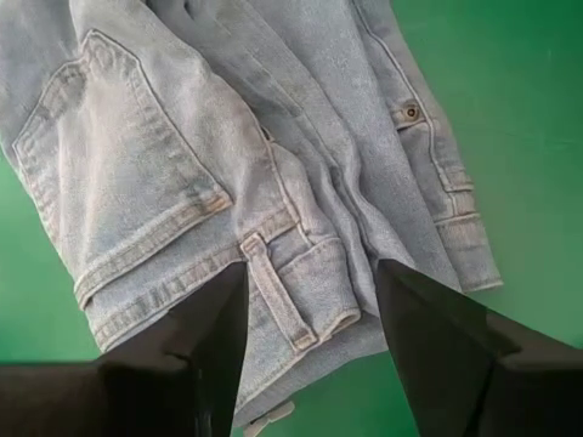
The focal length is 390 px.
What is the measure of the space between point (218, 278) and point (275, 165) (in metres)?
0.128

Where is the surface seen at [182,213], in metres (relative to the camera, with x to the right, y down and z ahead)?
(-0.058, -0.003, 0.206)

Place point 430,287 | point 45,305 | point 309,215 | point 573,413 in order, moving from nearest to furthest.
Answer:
point 573,413, point 430,287, point 309,215, point 45,305

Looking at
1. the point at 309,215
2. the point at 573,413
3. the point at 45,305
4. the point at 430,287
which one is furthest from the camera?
the point at 45,305

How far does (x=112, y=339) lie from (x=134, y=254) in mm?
48

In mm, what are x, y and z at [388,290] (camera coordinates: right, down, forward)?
(24, 18, 98)

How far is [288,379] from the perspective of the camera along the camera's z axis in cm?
20.6

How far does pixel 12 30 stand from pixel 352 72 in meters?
0.218

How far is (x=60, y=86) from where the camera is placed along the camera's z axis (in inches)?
9.60

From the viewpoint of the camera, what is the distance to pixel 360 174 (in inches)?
8.61

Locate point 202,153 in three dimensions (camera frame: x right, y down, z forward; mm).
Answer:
(-48, -35, 209)

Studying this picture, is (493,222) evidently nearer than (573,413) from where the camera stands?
No

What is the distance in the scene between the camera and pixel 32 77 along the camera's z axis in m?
0.246

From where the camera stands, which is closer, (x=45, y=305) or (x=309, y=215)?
(x=309, y=215)

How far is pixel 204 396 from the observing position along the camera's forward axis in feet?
0.208

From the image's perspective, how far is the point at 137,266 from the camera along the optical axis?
0.210 m

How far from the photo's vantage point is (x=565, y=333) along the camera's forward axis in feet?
0.712

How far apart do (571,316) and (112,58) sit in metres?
0.296

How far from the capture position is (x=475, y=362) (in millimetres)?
65

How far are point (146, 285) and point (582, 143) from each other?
248 mm

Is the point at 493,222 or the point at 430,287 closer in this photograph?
the point at 430,287

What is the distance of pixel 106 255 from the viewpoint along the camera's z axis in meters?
0.212
